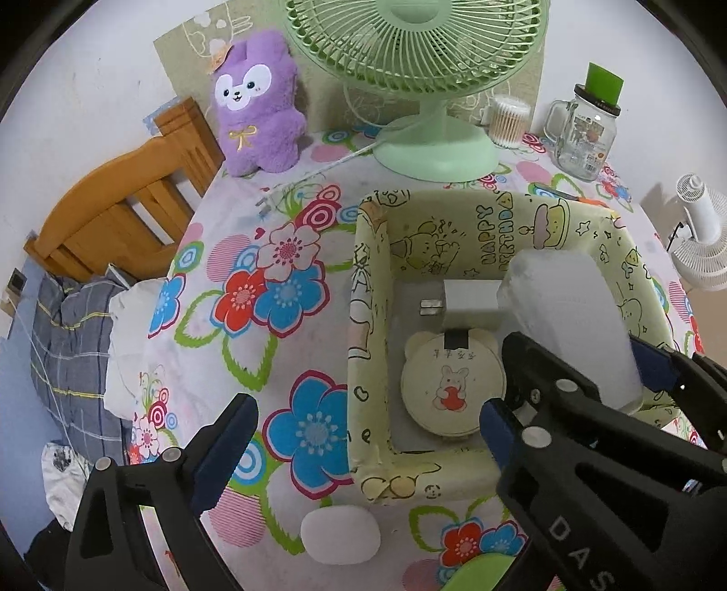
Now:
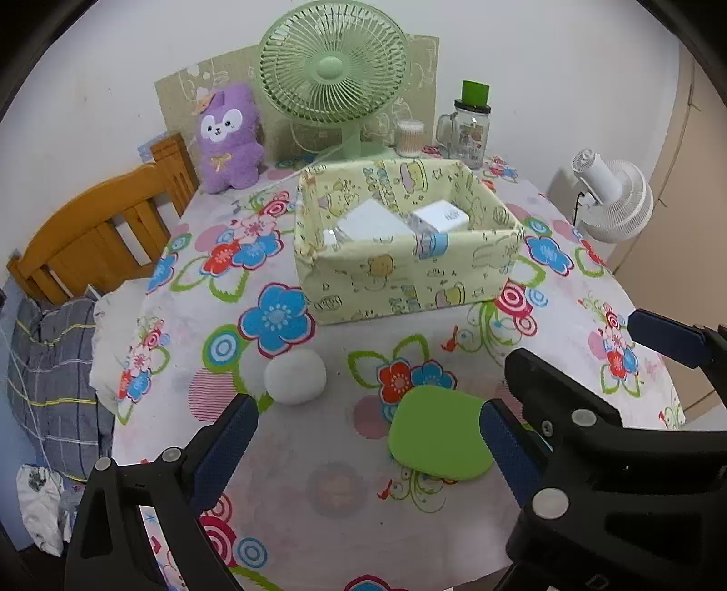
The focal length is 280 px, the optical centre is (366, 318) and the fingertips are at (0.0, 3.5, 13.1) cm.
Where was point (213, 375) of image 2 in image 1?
[236, 495]
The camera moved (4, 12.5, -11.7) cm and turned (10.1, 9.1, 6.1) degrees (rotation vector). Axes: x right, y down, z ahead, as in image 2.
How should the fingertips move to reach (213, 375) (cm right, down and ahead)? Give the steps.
Match in image 1: (236, 495)
Lens distortion: too large to triangulate
Depth by eye ≈ 24.6 cm
Right of the camera ≈ -15.4 cm
Down from the camera ≈ 5.7 cm
Offset = (right, down, depth) − fingertips = (-15.4, 5.7, 24.6) − (0.0, 3.5, 13.1) = (-15.4, 2.2, 11.5) cm
If I closed now, would that point be between the fingertips? no
